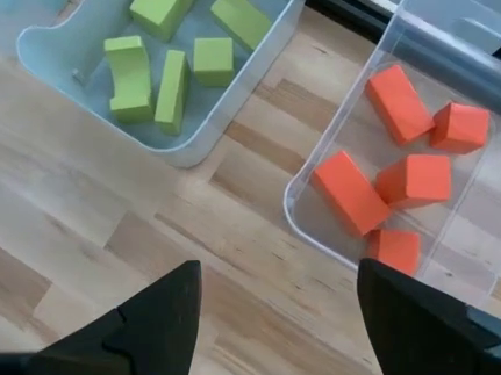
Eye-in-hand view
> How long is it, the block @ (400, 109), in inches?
Approx. 2.4 in
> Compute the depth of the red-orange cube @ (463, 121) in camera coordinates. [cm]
Approx. 29.0 cm
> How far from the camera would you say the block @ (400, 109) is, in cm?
Approx. 30.5 cm
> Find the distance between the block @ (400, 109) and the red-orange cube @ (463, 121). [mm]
Approx. 47 mm
